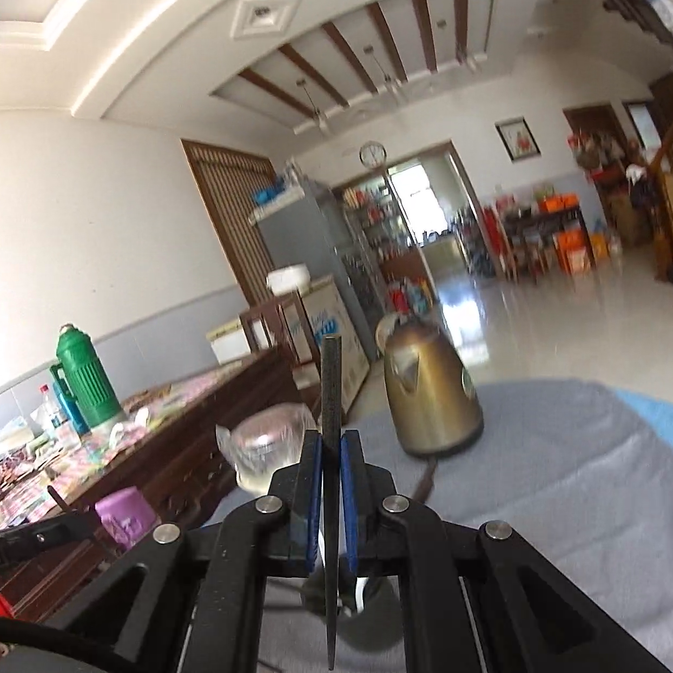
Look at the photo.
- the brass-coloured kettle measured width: 13.8 centimetres.
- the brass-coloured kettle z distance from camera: 49.0 centimetres.
